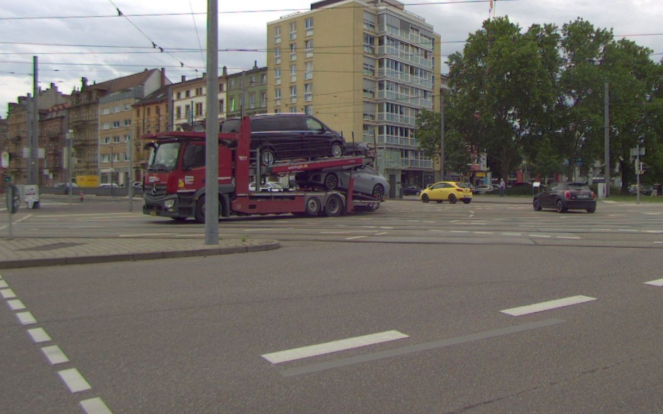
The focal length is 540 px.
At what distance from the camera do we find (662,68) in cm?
6097

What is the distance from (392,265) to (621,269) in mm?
3443

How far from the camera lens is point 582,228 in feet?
43.8

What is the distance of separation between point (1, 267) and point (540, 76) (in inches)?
2269

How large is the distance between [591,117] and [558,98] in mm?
10094

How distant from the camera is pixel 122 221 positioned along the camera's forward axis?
52.5ft

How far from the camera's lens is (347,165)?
22.7m

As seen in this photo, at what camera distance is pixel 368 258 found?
886 cm

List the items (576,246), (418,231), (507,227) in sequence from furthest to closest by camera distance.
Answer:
(507,227)
(418,231)
(576,246)

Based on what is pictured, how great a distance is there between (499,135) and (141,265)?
56.5 metres

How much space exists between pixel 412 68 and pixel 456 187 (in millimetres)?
39550

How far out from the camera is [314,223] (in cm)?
1465

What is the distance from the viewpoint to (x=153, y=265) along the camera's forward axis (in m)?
8.13

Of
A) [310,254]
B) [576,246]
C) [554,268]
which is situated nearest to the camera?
[554,268]

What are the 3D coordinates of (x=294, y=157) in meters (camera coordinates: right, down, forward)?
(-1.37, -1.80, 20.26)

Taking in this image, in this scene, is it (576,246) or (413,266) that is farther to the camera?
(576,246)

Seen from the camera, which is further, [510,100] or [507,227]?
[510,100]

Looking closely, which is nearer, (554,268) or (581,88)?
(554,268)

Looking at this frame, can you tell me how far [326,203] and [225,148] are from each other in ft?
16.3

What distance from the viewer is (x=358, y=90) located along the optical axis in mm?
64849

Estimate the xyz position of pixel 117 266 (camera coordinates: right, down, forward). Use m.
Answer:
(-3.13, 0.83, 8.11)

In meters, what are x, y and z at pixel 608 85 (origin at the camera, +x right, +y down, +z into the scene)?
(30.26, -12.72, 56.53)

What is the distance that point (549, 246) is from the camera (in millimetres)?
10099
